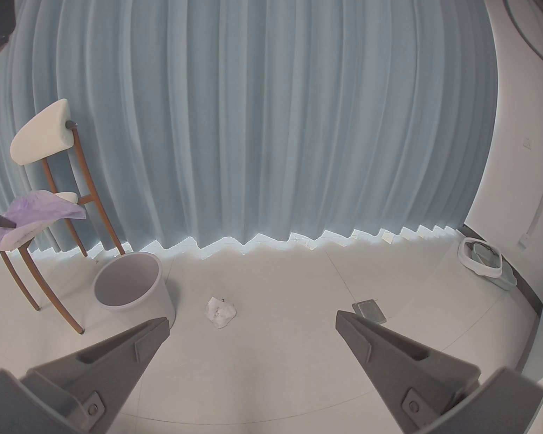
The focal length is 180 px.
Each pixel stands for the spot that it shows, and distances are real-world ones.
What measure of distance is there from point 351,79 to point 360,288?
2.864ft

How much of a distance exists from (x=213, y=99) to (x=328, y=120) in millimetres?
475

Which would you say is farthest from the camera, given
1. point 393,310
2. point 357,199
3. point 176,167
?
point 357,199

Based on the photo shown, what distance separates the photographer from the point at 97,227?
686 millimetres

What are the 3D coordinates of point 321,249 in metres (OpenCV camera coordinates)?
(0.263, 0.164, 0.933)

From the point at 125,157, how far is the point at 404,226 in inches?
62.30

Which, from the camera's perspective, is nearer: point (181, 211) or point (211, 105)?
point (211, 105)

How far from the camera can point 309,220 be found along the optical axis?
0.936 meters

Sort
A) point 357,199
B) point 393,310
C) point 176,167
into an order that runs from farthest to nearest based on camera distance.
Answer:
point 357,199 → point 176,167 → point 393,310

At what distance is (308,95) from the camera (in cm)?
65.2

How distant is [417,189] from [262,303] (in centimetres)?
102.7

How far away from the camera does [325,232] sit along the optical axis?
3.500ft

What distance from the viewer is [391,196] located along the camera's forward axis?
909mm

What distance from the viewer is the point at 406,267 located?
816 mm

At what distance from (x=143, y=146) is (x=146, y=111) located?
0.138m

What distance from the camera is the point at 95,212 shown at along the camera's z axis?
0.657 m

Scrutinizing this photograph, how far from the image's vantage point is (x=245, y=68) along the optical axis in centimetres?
53.9

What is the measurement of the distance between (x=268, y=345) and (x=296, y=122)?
0.804m

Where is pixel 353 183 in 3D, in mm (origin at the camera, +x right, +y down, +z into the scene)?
(408, -170, 872)

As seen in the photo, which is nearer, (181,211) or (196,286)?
(196,286)

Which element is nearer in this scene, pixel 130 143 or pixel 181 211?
pixel 130 143

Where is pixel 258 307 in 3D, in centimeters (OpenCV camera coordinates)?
(-4.5, 33.5, 62.3)

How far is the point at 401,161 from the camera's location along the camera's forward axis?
0.816m
